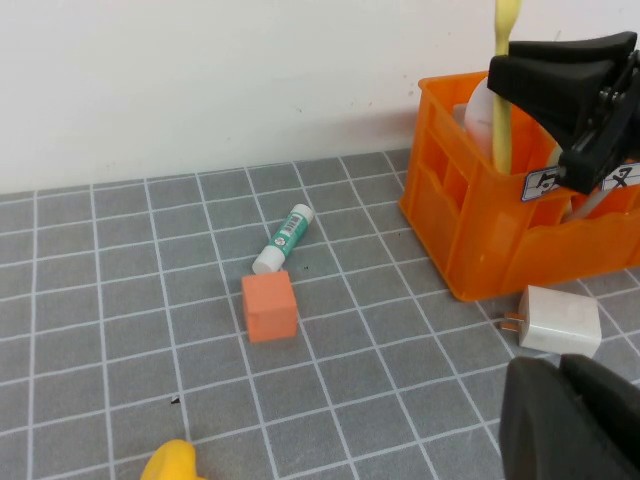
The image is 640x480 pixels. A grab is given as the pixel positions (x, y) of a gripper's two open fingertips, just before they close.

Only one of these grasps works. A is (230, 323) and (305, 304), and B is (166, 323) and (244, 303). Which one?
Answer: A

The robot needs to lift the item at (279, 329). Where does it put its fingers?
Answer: [[231, 320], [305, 310]]

